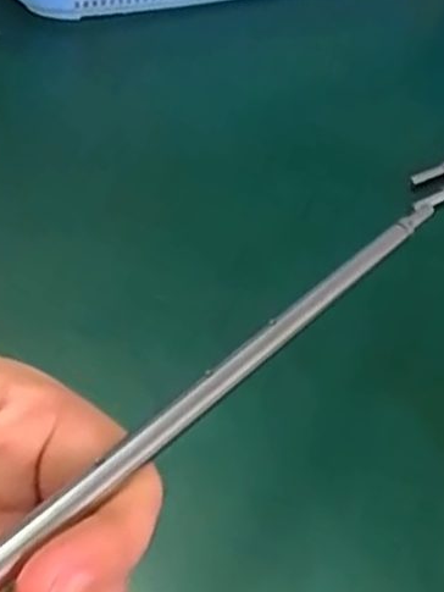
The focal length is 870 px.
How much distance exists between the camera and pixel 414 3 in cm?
56.9

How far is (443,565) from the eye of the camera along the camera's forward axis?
262 millimetres

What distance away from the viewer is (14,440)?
0.200 metres

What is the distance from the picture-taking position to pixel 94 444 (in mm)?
203

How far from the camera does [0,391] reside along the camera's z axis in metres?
0.206

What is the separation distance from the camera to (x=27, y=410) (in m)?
0.204

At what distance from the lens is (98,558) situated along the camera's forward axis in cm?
17.8

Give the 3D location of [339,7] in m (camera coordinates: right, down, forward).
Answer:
(0.077, -0.189, 0.549)

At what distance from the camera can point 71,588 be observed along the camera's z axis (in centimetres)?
17.4

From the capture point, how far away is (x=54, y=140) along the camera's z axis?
99.2cm
